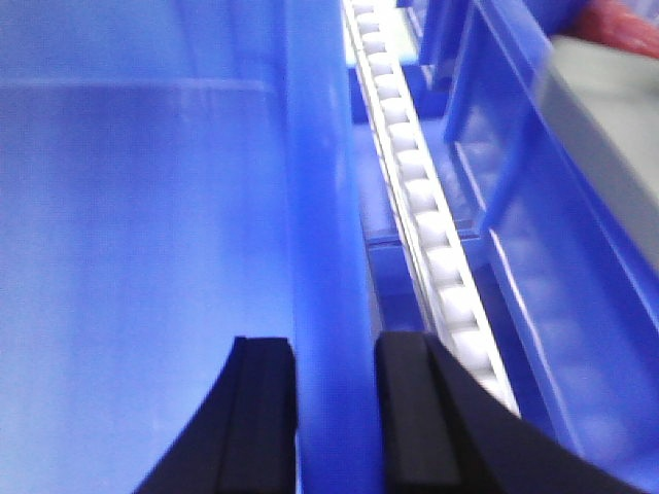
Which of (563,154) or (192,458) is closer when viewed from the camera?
(192,458)

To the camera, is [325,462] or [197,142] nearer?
[325,462]

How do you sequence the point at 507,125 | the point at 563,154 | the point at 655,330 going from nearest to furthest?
1. the point at 655,330
2. the point at 563,154
3. the point at 507,125

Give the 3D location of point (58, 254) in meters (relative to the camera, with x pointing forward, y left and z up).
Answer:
(0.274, 0.145, -0.013)

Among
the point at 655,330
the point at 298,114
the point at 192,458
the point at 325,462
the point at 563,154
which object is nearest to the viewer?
the point at 192,458

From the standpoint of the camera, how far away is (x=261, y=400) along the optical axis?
3.44 inches

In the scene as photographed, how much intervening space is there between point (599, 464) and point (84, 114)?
35.6cm

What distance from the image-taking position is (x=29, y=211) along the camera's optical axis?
0.963 ft

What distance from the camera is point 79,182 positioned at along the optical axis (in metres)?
0.284

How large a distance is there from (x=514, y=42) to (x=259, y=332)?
0.224 metres

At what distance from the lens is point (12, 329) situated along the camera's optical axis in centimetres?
28.1

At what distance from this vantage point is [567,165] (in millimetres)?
279

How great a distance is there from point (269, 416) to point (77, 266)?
220mm

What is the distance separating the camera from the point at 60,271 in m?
0.271

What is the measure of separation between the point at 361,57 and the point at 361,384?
19.77 inches

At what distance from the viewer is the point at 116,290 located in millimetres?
253

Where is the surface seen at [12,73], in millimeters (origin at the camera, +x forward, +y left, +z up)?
(320, 198, 99)

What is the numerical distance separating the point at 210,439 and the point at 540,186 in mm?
289

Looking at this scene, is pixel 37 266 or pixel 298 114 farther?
pixel 37 266

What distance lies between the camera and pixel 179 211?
0.276 meters

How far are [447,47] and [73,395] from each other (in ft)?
1.396

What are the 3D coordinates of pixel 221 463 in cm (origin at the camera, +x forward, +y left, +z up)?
(7.2, 1.5, -3.3)

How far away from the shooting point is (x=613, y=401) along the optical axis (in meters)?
0.274
